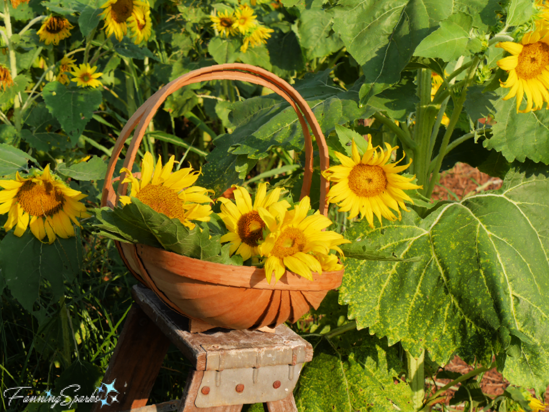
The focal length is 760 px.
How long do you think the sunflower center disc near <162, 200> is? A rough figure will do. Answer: 0.07 meters
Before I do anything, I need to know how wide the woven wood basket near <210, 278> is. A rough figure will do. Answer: 0.39 meters
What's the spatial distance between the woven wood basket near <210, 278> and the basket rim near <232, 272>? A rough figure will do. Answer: 0.03 meters
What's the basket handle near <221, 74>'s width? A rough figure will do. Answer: 0.31 meters
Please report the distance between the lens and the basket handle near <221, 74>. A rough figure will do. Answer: 1.23 meters
